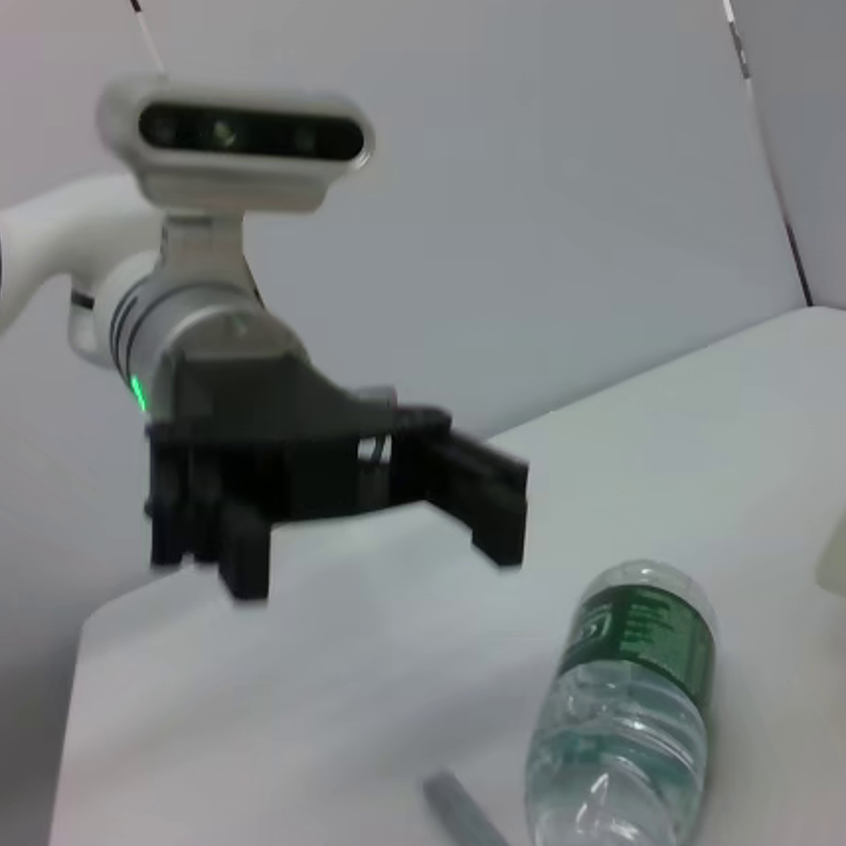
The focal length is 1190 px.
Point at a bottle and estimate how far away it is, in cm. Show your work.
Position in the image: (615, 763)
Edges: (545, 703), (706, 715)
Span in the image = √((706 − 545)² + (715 − 703)²) = 161 px
Real span ≈ 5.6 cm
Distance from the camera = focal length × real span ÷ span in the image = 1190 × 5.6 ÷ 161 = 41.4 cm
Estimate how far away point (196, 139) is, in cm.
39.3
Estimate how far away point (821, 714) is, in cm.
45.7
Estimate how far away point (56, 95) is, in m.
0.775
